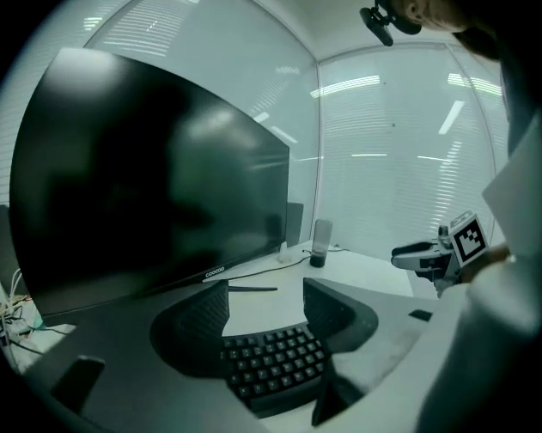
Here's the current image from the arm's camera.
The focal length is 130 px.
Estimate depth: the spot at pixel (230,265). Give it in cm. 27.1
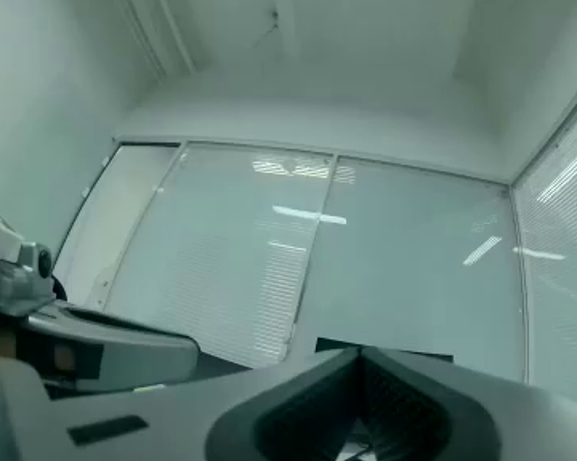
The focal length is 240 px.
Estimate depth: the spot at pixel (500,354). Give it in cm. 84.8
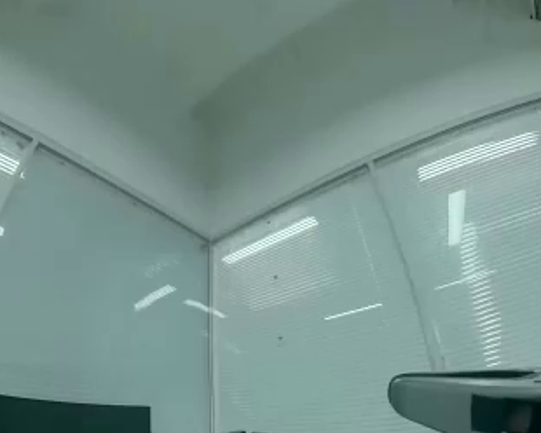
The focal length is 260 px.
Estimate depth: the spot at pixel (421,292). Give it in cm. 103.3
